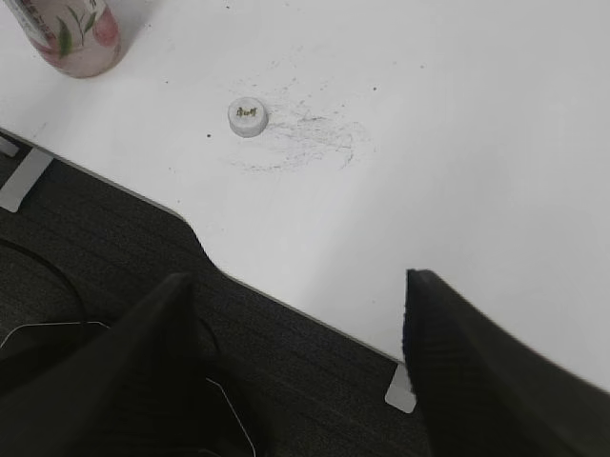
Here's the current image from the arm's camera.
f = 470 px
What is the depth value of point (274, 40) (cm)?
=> roughly 39.3 cm
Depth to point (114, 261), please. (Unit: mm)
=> roughly 965 mm
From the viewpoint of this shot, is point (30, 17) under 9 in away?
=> nope
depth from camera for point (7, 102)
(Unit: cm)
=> roughly 37.1 cm
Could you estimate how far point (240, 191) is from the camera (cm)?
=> roughly 34.6 cm
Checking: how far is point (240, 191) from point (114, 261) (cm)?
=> roughly 71.9 cm
